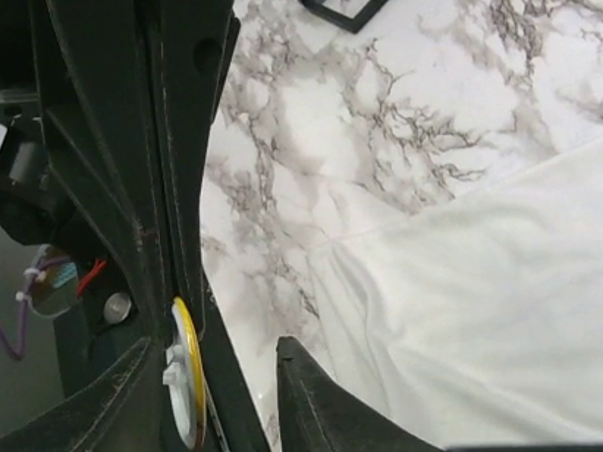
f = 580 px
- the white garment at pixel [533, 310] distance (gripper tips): 260 mm
